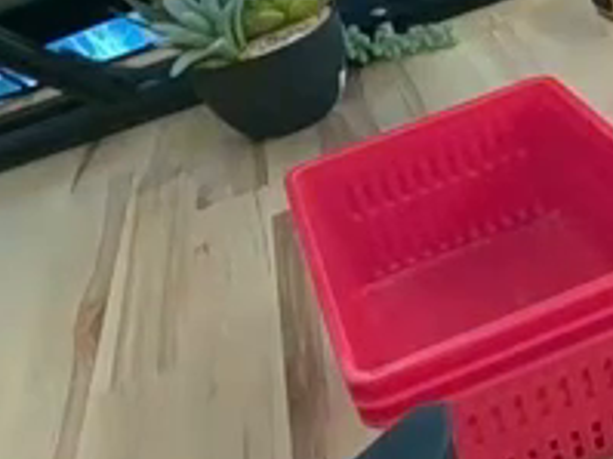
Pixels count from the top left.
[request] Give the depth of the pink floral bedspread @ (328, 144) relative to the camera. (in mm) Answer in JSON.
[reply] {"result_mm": null}
[request] depth from camera for the small potted plant @ (235, 26)
(in mm) Answer in JSON.
[reply] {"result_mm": 607}
[request] I want to know how far the point at (500, 306) is from the camera. (in mm) Answer in JSON.
[reply] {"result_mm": 382}
